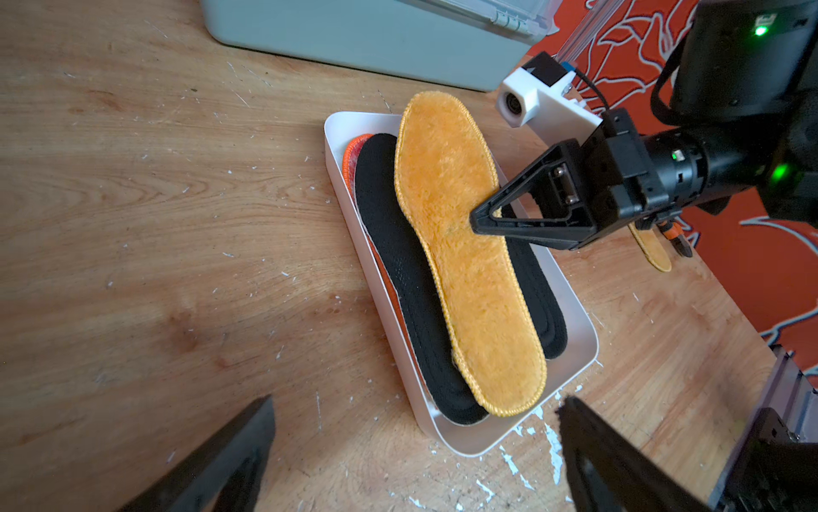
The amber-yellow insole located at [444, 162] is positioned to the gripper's right.
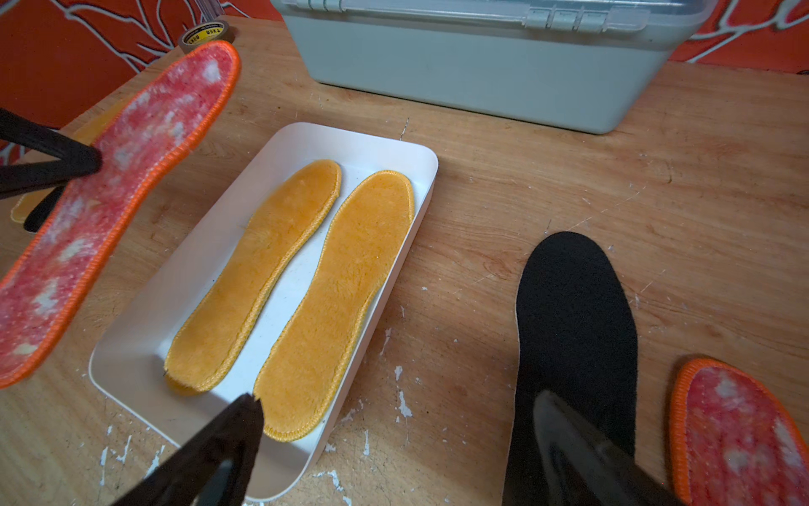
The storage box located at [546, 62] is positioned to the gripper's right.
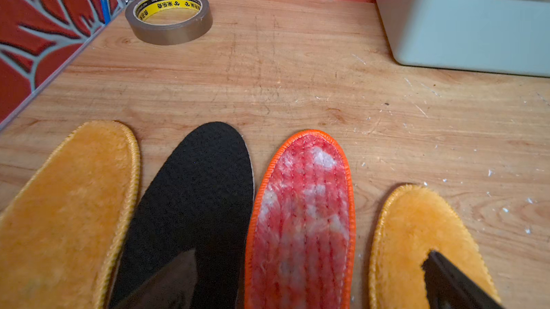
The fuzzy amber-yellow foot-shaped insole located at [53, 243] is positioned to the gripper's left.
